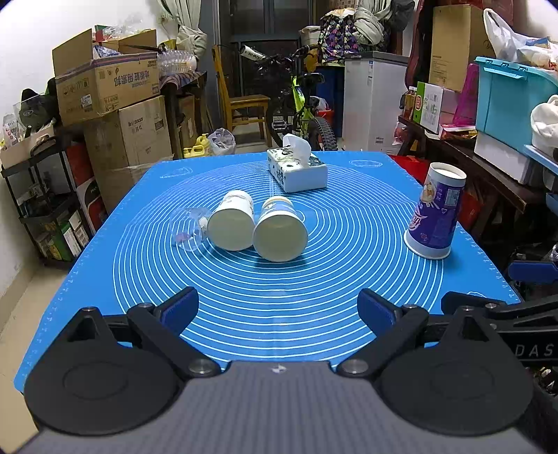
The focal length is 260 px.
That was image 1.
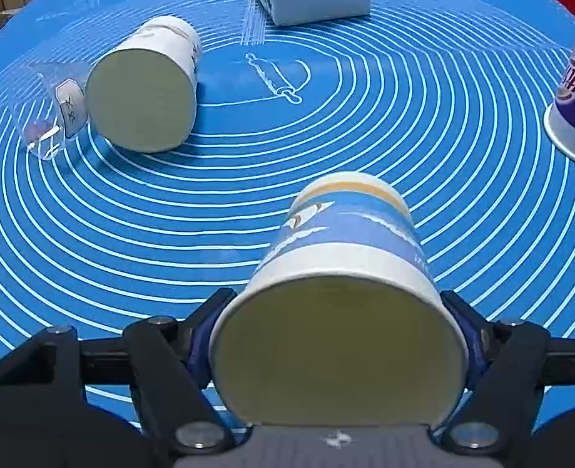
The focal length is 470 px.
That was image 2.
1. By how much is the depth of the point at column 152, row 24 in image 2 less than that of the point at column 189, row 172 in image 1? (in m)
0.337 m
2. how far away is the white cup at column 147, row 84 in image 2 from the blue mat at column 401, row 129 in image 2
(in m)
~0.148 m
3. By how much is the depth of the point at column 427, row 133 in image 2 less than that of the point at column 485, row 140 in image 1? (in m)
0.382 m
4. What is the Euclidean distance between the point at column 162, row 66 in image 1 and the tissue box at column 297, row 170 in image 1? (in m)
~1.110 m
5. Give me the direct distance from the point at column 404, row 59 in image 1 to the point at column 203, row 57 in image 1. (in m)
~1.452 m
